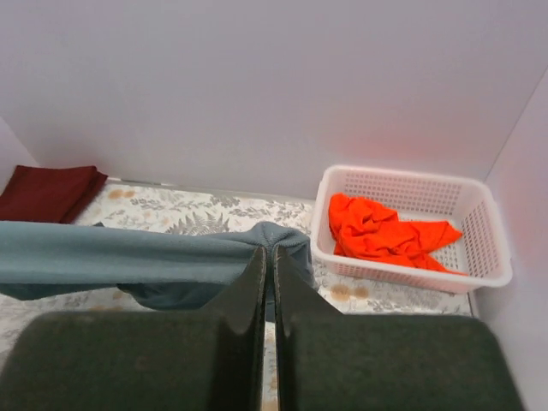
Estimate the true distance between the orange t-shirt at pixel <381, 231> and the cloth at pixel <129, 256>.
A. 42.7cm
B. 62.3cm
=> B.
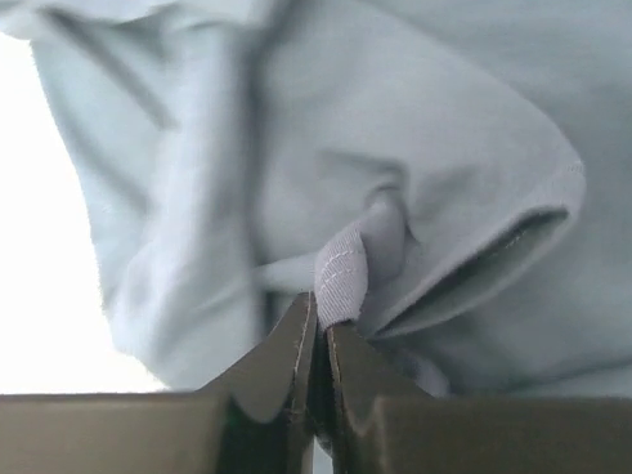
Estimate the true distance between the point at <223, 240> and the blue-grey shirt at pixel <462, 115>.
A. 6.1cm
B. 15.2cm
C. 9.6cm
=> C.
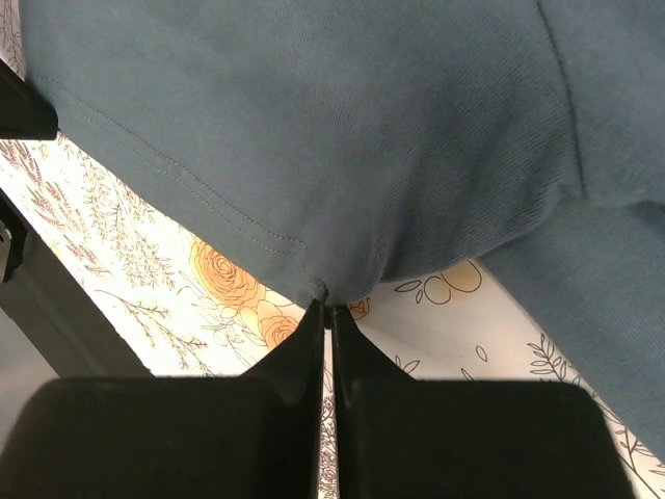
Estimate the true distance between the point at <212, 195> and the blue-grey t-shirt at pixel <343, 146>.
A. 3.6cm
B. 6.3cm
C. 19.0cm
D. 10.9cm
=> B.
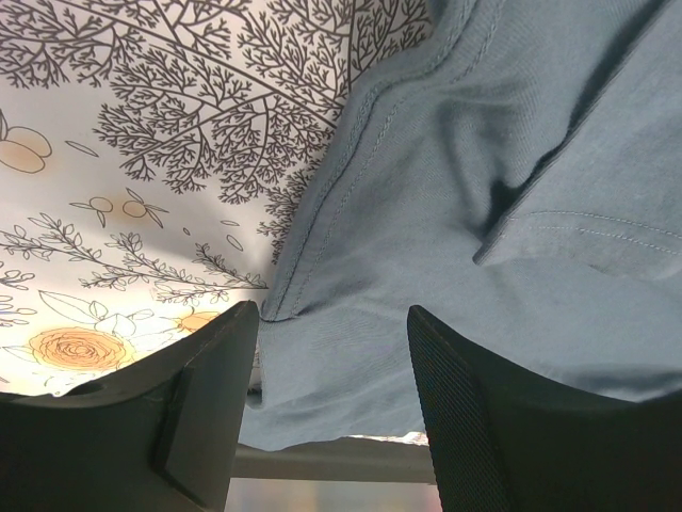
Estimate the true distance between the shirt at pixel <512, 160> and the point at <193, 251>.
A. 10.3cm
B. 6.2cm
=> A.
